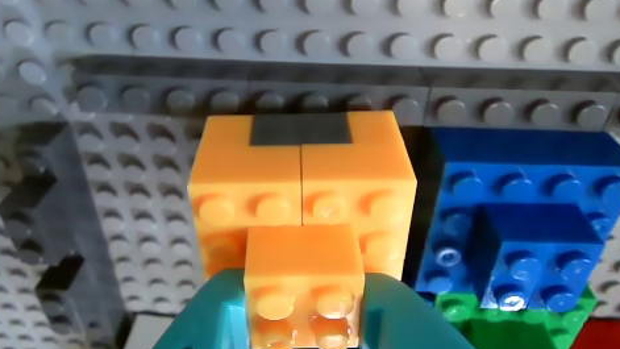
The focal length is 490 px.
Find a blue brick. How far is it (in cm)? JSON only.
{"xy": [532, 256], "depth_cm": 7.6}
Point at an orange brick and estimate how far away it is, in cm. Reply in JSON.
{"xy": [304, 275], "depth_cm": 6.8}
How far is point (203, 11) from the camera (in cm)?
8.6
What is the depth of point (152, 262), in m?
0.126
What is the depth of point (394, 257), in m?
0.077
